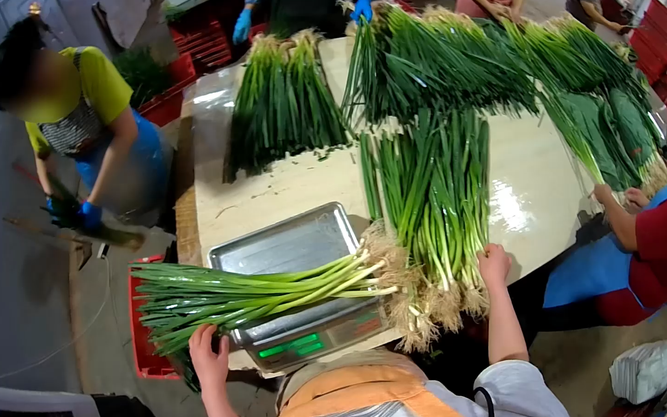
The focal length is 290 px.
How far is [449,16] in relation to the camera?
3.595 ft

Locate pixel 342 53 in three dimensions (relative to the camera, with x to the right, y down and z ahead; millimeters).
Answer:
(31, -677, 1116)

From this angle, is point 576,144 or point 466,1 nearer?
point 576,144

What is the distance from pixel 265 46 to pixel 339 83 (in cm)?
42.9

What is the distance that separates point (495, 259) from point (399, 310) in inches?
10.19

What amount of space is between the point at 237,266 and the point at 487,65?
115.6 cm

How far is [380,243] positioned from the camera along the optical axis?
1.865 ft

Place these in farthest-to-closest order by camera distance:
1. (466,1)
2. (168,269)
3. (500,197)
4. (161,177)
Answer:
1. (466,1)
2. (161,177)
3. (500,197)
4. (168,269)

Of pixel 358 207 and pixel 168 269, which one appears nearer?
pixel 168 269

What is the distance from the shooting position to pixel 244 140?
86.6 cm

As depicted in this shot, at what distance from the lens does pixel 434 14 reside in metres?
1.162

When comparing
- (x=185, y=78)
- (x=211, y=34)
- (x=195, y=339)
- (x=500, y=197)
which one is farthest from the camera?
(x=211, y=34)

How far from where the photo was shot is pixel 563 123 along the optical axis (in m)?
0.900

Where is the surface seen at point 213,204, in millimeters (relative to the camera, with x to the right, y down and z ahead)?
(-372, -13, 829)

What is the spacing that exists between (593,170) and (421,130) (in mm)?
798

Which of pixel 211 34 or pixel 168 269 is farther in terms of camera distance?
pixel 211 34

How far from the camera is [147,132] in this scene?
0.801 meters

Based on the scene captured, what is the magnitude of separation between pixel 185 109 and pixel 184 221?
53.8cm

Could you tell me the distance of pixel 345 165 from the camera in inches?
33.86

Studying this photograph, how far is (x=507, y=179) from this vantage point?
81.5cm

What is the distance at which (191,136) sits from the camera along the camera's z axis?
0.958m

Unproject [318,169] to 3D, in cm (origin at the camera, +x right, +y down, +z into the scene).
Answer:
(-4.6, -11.9, 86.4)

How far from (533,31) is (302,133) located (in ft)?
4.988
